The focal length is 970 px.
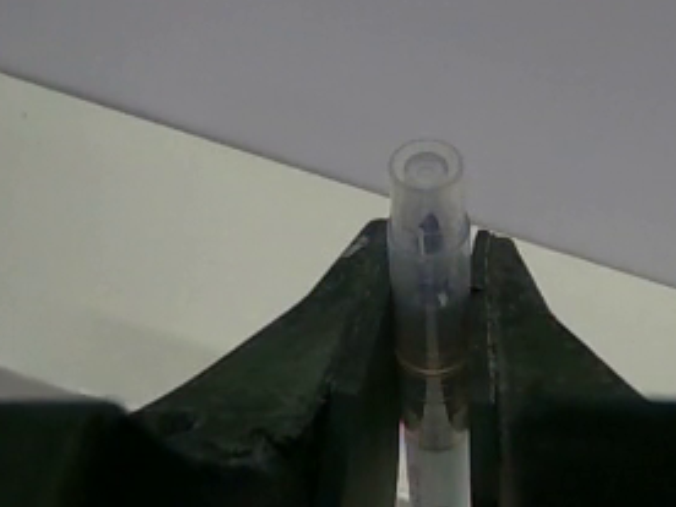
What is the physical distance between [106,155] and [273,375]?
43.7 cm

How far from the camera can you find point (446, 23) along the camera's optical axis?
40.2cm

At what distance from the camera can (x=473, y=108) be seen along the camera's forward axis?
0.44 meters

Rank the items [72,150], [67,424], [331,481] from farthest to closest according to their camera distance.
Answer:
[72,150] → [331,481] → [67,424]

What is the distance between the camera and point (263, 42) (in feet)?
1.48

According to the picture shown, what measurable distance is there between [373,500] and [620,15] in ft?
0.99

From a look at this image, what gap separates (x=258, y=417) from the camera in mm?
81

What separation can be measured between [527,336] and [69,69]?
0.46 metres

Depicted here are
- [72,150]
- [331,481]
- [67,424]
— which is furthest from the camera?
[72,150]

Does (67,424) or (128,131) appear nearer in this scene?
(67,424)

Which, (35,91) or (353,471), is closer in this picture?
(353,471)

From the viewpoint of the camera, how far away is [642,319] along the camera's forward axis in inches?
18.82

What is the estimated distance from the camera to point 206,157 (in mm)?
515

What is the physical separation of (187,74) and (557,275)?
213mm

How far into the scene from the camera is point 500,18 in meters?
0.39

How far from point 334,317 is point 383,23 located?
1.067 feet

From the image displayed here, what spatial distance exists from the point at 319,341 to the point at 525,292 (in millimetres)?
29

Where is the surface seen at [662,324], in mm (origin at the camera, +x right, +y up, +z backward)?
(165, -37, -477)

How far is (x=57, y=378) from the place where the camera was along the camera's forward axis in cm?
44.1

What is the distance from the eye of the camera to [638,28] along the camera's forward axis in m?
0.37

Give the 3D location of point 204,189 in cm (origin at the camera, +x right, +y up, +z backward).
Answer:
(-6.6, 3.3, -50.3)

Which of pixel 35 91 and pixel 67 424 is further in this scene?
pixel 35 91

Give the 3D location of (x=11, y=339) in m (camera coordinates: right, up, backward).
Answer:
(-0.141, -0.036, -0.450)
